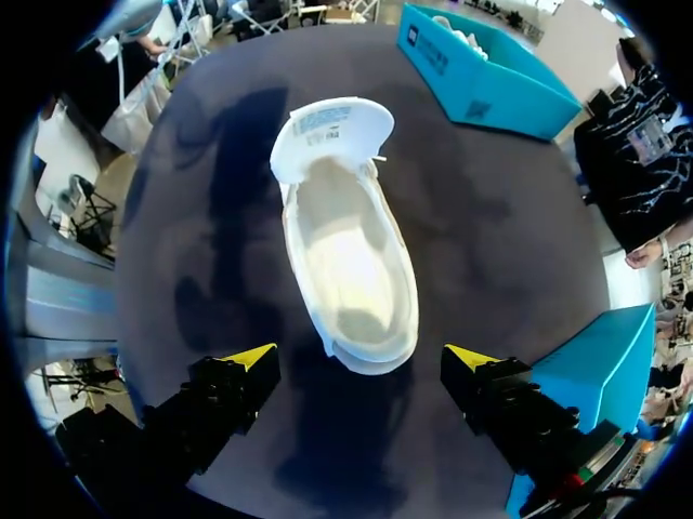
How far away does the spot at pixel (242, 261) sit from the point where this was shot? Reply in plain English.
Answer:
It's 247 millimetres away.
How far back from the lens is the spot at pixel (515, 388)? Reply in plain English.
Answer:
Around 59 millimetres.
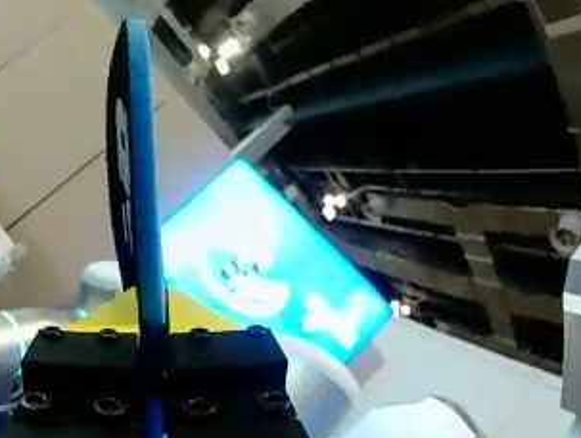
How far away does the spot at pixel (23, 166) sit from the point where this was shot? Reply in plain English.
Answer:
It's 1752 millimetres away.
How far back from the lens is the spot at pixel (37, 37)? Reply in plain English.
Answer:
Around 1748 millimetres.
